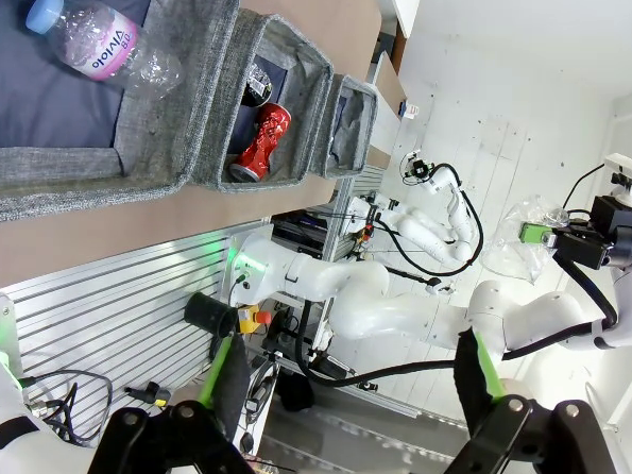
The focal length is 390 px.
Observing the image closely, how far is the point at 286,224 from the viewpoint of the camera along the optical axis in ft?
8.46

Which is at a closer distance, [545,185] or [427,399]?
[545,185]

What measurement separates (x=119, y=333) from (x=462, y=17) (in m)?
3.32

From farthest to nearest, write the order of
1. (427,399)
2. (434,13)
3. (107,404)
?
(427,399) → (434,13) → (107,404)

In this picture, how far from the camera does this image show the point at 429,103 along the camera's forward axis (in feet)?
10.79

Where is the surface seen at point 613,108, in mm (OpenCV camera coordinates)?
(2777, -1225, 2701)

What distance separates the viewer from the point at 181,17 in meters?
0.33

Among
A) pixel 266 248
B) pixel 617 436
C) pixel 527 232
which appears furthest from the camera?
pixel 617 436

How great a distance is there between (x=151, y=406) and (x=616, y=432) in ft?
7.67

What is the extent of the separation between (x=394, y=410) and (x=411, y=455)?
558mm

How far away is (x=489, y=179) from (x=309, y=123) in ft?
9.97

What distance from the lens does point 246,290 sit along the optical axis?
1015mm

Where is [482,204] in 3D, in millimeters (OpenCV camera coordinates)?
(1519, -301, 3288)

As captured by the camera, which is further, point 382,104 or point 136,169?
point 382,104

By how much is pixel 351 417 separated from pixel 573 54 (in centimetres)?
393.7

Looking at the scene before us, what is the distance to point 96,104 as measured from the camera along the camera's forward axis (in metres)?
0.30

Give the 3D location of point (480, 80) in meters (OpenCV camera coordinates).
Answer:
(1.487, -1.437, 3.095)

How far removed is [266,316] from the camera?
3.561 feet

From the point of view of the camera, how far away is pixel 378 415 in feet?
12.02

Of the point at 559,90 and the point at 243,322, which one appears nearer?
the point at 243,322

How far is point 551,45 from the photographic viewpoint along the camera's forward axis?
2.48 m

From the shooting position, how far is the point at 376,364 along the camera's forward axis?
3.75 meters

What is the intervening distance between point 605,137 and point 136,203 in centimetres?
385.0
